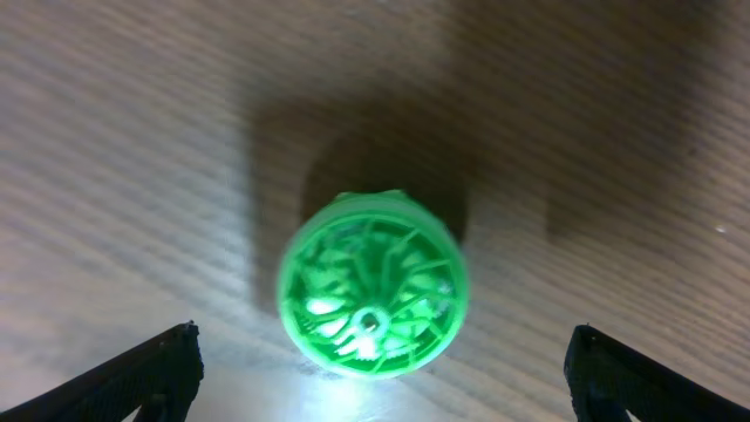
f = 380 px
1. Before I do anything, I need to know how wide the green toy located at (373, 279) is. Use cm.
5.1 centimeters
